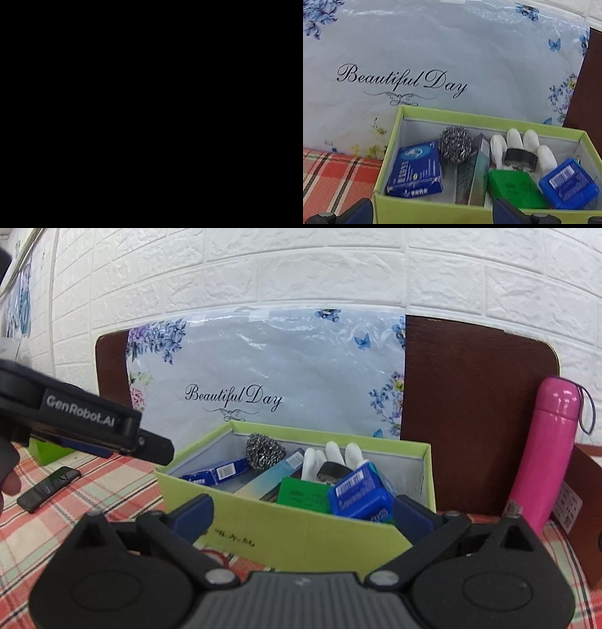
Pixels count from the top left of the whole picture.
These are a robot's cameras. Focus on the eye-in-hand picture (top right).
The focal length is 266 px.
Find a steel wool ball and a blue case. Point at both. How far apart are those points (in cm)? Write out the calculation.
Steel wool ball: pixel (454, 143), depth ≈ 31.9 cm
Blue case: pixel (569, 182), depth ≈ 27.1 cm
Difference in the image plane ≈ 13.6 cm
Depth difference = 31.9 - 27.1 = 4.8 cm
Total distance = √(difference in the image plane² + depth difference²) = √(13.6² + 4.8²) = 14.4 cm
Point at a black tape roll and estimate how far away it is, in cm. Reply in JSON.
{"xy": [520, 159], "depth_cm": 34.1}
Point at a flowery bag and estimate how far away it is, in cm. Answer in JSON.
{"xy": [414, 56], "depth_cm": 32.5}
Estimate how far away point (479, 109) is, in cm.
36.0
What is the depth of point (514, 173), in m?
0.32
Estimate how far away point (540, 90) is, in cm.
34.0
